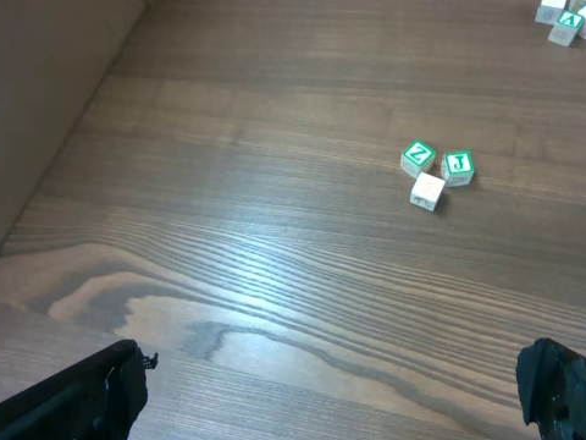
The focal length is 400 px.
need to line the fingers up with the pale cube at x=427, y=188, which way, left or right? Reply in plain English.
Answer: For alignment with the pale cube at x=427, y=188, the direction of travel is right.
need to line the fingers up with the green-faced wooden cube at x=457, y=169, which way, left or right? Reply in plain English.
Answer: For alignment with the green-faced wooden cube at x=457, y=169, the direction of travel is right.
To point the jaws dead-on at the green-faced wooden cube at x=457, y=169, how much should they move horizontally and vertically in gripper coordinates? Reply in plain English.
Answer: To line the gripper up with the green-faced wooden cube at x=457, y=169 in its own frame, it should move 13.8 cm to the right and 7.7 cm down.
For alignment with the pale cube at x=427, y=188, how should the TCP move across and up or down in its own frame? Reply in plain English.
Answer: Aligning the claw with the pale cube at x=427, y=188 in the end effector's frame takes 10.2 cm to the right and 9.5 cm down.
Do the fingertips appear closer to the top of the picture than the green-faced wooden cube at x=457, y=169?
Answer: No.
